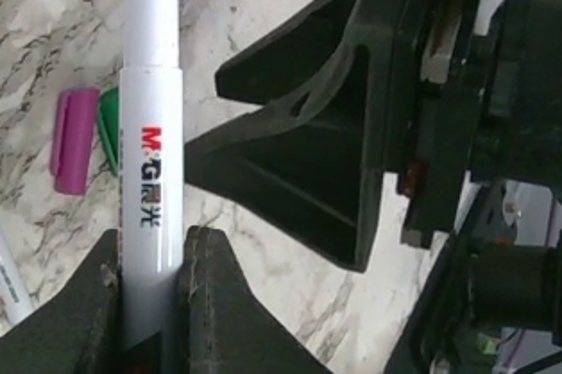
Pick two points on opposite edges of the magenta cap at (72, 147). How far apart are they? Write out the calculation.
Physical size ~ 4.0 cm
Edge pixels: (66, 194), (80, 89)
Size in pixels = sqrt((80 - 66)**2 + (194 - 89)**2) = 106 px
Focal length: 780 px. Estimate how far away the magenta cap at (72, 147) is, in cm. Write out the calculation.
Distance from the camera = focal length * physical size / size in pixels = 780 * 4.0 / 106 = 29.4 cm
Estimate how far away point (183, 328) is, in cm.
9.4
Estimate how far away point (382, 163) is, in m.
0.216
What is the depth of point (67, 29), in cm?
30.3
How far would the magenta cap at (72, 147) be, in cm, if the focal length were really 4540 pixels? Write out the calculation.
Distance from the camera = focal length * physical size / size in pixels = 4540 * 4.0 / 106 = 171.3 cm
